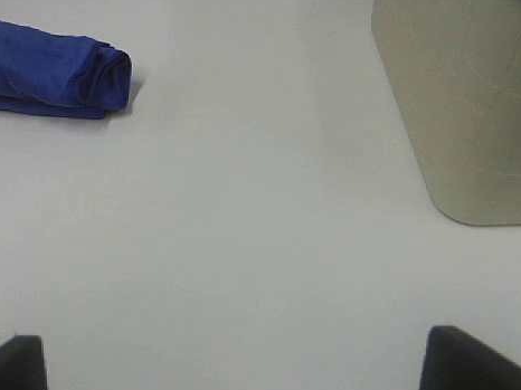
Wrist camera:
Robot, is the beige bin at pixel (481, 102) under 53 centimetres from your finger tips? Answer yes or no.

yes

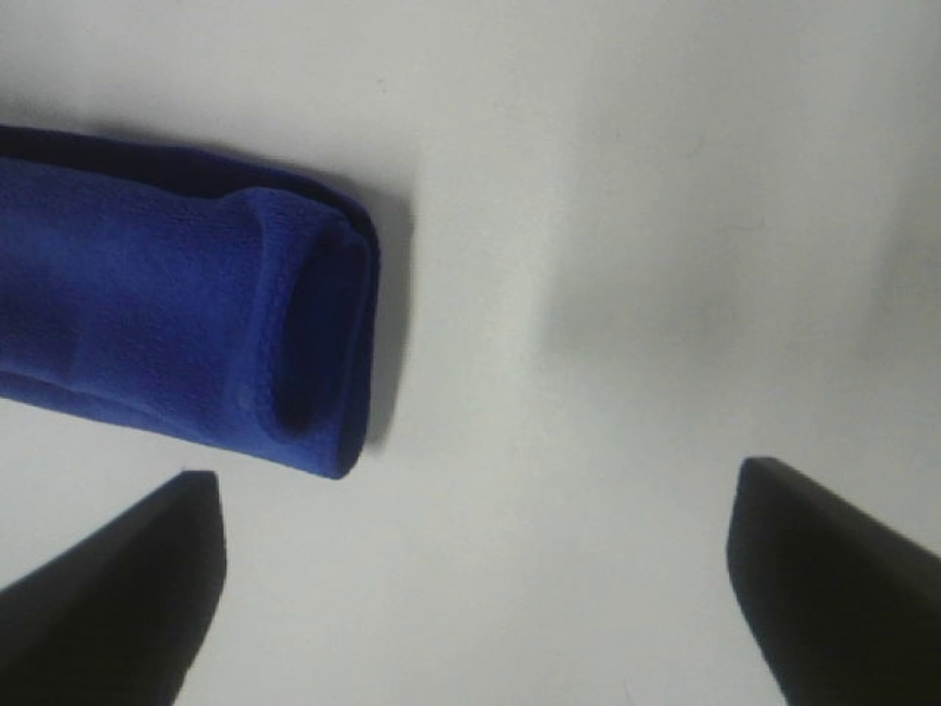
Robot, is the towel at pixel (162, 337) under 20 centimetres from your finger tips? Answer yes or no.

yes

